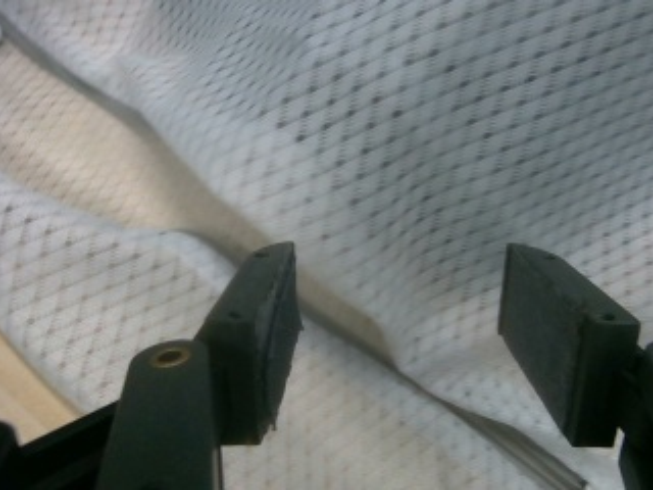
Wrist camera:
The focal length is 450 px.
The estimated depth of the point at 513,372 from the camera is 5 in.
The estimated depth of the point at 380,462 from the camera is 6 in.
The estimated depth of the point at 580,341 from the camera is 3 in.
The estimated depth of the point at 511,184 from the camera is 5 in.
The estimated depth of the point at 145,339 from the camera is 6 in.
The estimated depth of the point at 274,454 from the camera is 6 in.
